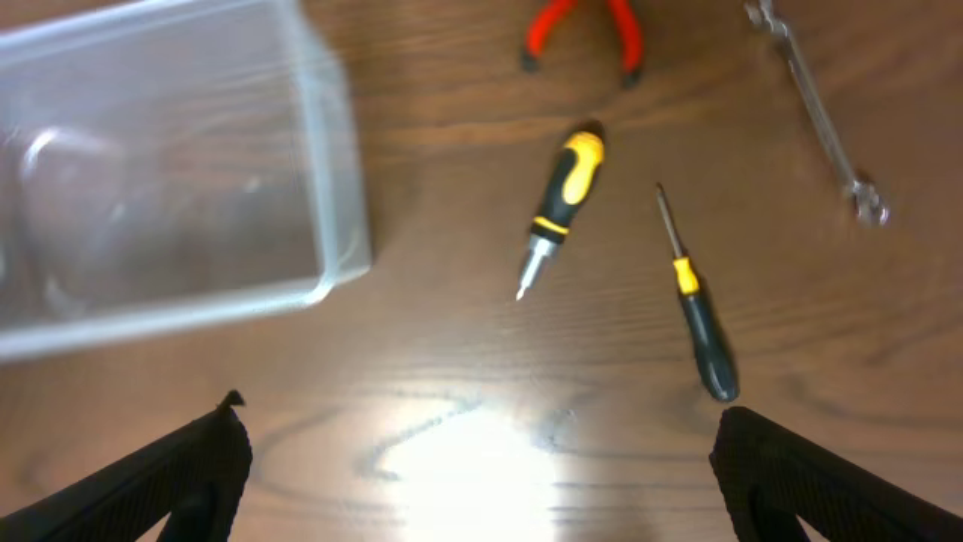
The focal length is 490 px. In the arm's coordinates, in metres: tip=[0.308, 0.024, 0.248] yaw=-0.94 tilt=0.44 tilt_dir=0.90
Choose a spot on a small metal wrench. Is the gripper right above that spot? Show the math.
Small metal wrench: at (858, 188)
Where the gripper would land: (523, 315)
Error right in the image ~ 0.218 m
Error up in the image ~ 0.088 m
Image right, in the arm's axes = (cos(yaw), sin(yaw)) = (cos(-0.94), sin(-0.94)) = (0.590, -0.808)
Image up, in the arm's axes = (-sin(yaw), cos(yaw)) = (0.808, 0.590)
Move = error right * image right + error up * image up = 0.218 * (0.590, -0.808) + 0.088 * (0.808, 0.590) = (0.200, -0.124) m
New position = tip + move = (0.308, 0.024) + (0.200, -0.124) = (0.508, -0.100) m
Distance to move = sqrt(0.200**2 + (-0.124)**2) = 0.235 m
Lined up (within 0.02 m)? 0.235 >= 0.02, so no
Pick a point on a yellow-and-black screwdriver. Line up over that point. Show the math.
Yellow-and-black screwdriver: at (583, 151)
Where the gripper would land: (523, 315)
Error right in the image ~ 0.038 m
Error up in the image ~ 0.110 m
Image right, in the arm's axes = (cos(yaw), sin(yaw)) = (cos(-0.94), sin(-0.94)) = (0.590, -0.808)
Image up, in the arm's axes = (-sin(yaw), cos(yaw)) = (0.808, 0.590)
Move = error right * image right + error up * image up = 0.038 * (0.590, -0.808) + 0.110 * (0.808, 0.590) = (0.111, 0.034) m
New position = tip + move = (0.308, 0.024) + (0.111, 0.034) = (0.419, 0.058) m
Distance to move = sqrt(0.111**2 + 0.034**2) = 0.116 m
Lined up before moving (within 0.02 m)? 0.116 >= 0.02, so no
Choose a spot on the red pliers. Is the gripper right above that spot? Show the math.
Red pliers: at (539, 24)
Where the gripper would land: (523, 315)
Error right in the image ~ 0.010 m
Error up in the image ~ 0.200 m
Image right, in the arm's axes = (cos(yaw), sin(yaw)) = (cos(-0.94), sin(-0.94)) = (0.590, -0.808)
Image up, in the arm's axes = (-sin(yaw), cos(yaw)) = (0.808, 0.590)
Move = error right * image right + error up * image up = 0.010 * (0.590, -0.808) + 0.200 * (0.808, 0.590) = (0.168, 0.110) m
New position = tip + move = (0.308, 0.024) + (0.168, 0.110) = (0.476, 0.134) m
Distance to move = sqrt(0.168**2 + 0.110**2) = 0.201 m
Lined up (within 0.02 m)? 0.201 >= 0.02, so no
